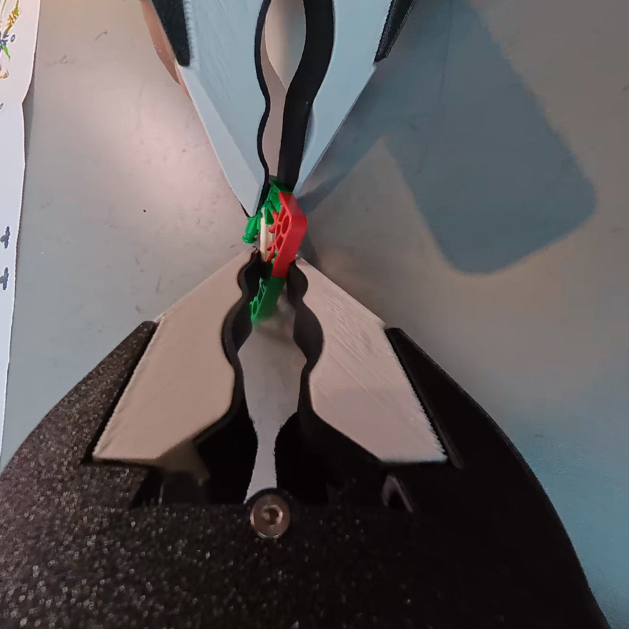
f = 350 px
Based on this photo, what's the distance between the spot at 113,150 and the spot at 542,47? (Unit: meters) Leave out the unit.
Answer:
0.218
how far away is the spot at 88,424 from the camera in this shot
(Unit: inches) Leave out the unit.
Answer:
2.6
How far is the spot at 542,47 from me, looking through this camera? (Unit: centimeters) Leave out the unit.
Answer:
13.0
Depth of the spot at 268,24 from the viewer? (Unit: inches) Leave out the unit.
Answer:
6.7
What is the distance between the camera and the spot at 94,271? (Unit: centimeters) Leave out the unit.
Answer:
19.6
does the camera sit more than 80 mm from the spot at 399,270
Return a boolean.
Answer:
true
